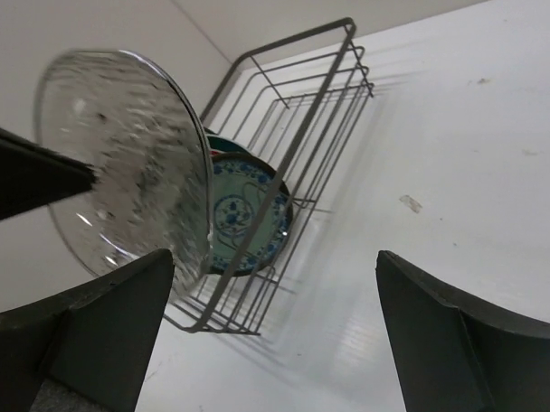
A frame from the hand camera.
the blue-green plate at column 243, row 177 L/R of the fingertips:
left
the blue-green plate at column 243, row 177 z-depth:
446 mm
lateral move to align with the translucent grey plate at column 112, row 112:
99 mm left
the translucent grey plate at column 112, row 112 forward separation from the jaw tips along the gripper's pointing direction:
99 mm
